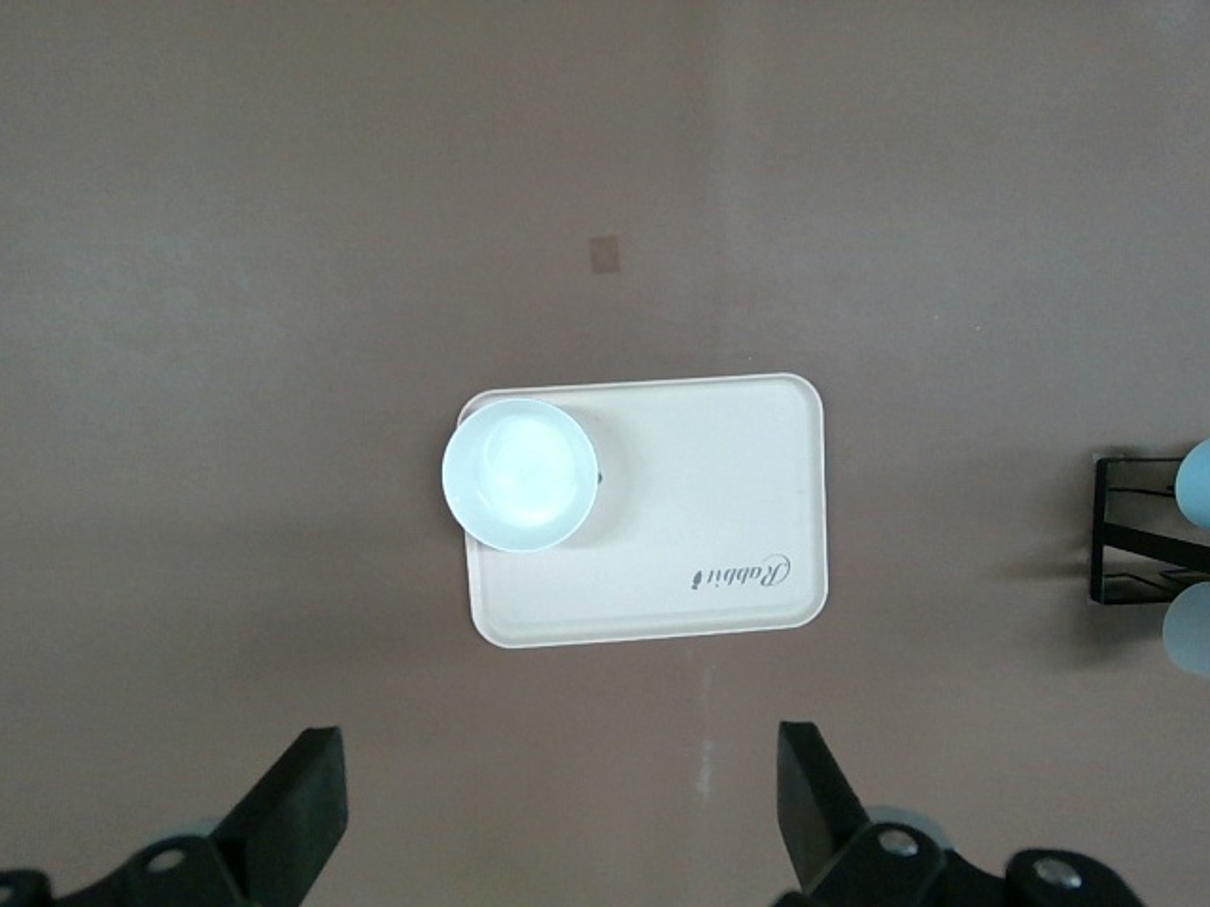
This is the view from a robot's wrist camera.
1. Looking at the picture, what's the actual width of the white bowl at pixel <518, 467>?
121 millimeters
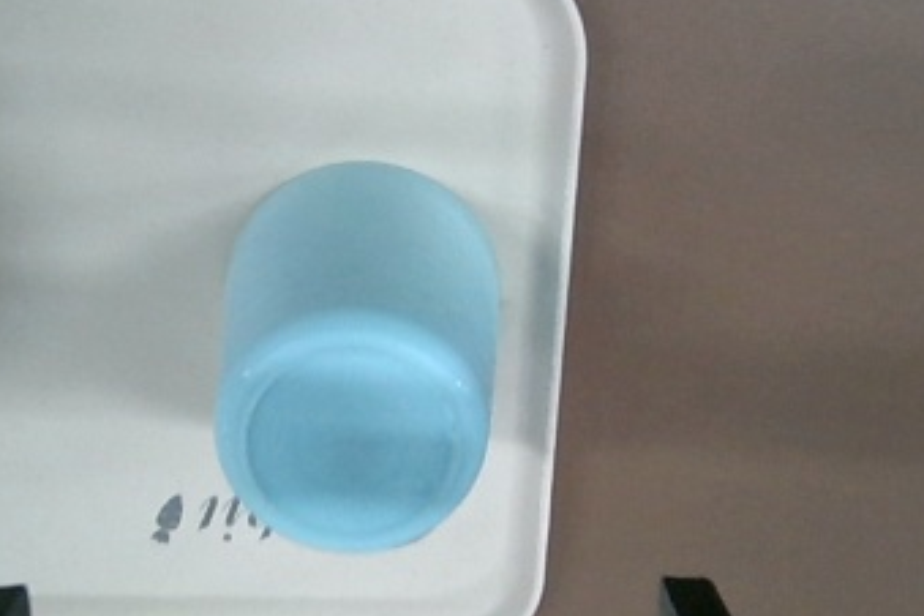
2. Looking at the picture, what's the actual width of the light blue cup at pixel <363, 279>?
57 millimeters
